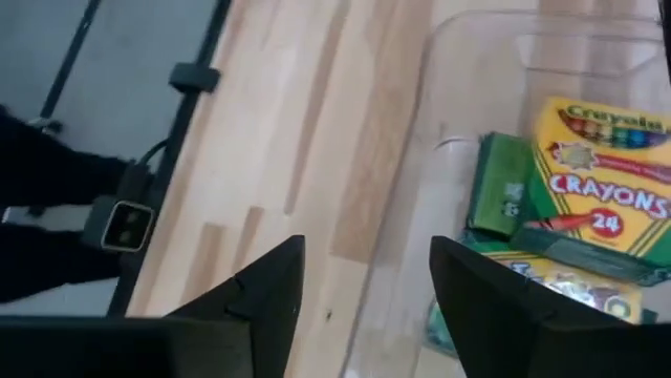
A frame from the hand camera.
By my estimate, the surface at [510, 129] is 0.289 meters from the camera.
As the crow flies, the surface at [350, 276] to the surface at [510, 129] is 0.185 meters.
The depth of the surface at [388, 179] exceeds that of the surface at [520, 226] by 0.113 meters.
Checking the surface at [332, 158] against the surface at [401, 335], the one with less depth is the surface at [401, 335].
The estimated depth of the surface at [350, 276] from the camera is 0.292 meters.
From the lens, the surface at [352, 307] is about 0.285 meters away.
